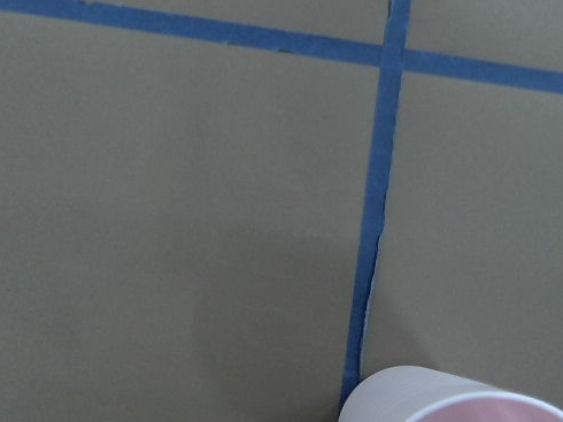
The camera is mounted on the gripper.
At what distance from the camera does point (540, 225) appear (inches)? -> roughly 9.0 inches
please estimate depth for point (511, 47)
In inches, please. -> roughly 9.3 inches
How much distance lies between point (67, 338) and point (511, 47), point to point (inches)? -> roughly 8.9 inches
What's the distance to point (210, 105) from the camera position (inches)? -> roughly 9.0 inches
